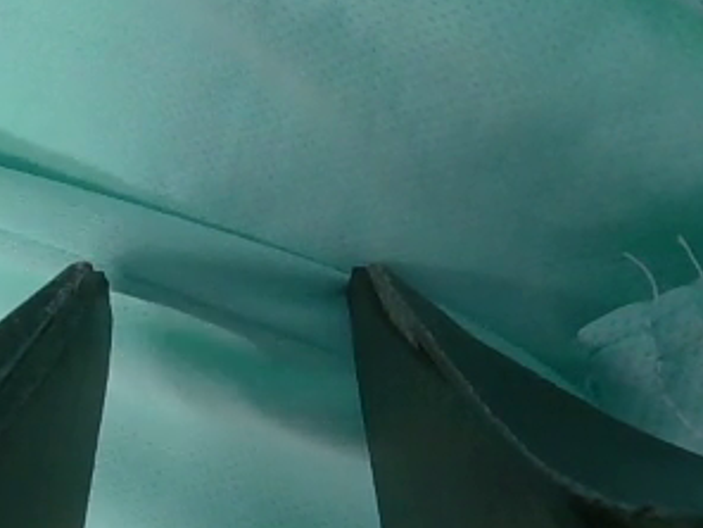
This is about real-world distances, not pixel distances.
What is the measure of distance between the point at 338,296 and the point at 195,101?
0.130 feet

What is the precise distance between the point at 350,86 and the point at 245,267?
0.121ft

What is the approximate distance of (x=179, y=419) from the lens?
0.576 ft

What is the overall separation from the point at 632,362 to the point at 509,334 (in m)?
0.019

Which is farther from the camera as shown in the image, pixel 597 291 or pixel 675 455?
pixel 597 291

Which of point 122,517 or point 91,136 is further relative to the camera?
point 122,517

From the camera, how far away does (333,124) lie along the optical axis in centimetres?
14.4

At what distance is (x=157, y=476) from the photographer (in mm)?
185

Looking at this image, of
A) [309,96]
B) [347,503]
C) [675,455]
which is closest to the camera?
[675,455]

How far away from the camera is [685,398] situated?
0.145 meters

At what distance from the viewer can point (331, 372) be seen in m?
0.166

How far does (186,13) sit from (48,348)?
0.205 feet

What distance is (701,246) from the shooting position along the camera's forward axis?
142 millimetres

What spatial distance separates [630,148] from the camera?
13.8cm

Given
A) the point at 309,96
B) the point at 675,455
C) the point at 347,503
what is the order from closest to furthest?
the point at 675,455, the point at 309,96, the point at 347,503

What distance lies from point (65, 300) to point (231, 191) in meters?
0.040

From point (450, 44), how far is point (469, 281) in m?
0.038

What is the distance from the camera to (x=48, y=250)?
0.166 meters

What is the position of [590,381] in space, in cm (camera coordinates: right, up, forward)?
(3.6, -1.8, 15.1)

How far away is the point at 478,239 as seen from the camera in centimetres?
14.9

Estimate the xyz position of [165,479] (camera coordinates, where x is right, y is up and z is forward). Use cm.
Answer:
(-3.7, -4.2, 18.4)

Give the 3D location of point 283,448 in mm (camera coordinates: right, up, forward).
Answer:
(-13, -33, 173)

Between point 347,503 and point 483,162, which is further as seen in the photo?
point 347,503
